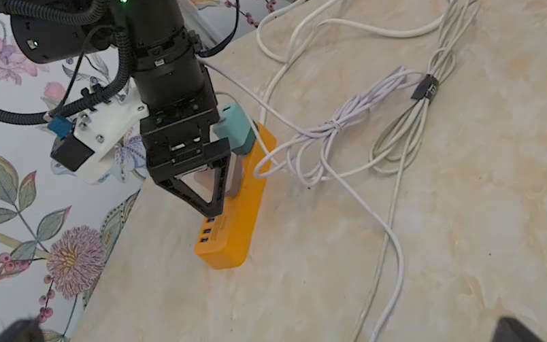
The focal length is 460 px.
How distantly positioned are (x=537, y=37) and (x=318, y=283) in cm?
27.8

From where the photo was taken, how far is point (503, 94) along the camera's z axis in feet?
1.271

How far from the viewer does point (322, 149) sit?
0.488 metres

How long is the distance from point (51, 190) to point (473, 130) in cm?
55.9

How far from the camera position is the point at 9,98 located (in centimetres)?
63.6

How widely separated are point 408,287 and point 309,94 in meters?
0.283

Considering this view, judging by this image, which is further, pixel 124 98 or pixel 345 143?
pixel 345 143

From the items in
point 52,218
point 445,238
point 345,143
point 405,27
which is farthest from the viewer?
point 52,218

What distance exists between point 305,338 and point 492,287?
14.8 cm

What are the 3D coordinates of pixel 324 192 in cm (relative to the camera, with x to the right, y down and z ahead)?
(5.0, 1.5, 46.5)

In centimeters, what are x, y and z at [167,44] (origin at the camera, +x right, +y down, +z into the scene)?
(-8.4, -9.5, 34.7)

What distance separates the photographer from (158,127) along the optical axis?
0.364 m

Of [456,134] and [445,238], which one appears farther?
[456,134]

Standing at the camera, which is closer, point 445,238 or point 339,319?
point 445,238

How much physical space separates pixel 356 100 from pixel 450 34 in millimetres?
116

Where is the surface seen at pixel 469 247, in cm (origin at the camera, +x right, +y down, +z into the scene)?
(13.9, 4.7, 34.0)

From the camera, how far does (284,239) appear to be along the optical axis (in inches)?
18.34

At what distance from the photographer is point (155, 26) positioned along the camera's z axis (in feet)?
1.099

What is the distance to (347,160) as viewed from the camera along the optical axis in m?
0.468

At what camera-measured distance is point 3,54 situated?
63.5 cm

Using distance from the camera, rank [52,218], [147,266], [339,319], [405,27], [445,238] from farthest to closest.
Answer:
[52,218], [147,266], [405,27], [339,319], [445,238]

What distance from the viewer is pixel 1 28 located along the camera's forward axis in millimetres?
638

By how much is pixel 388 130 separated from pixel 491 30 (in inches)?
5.38
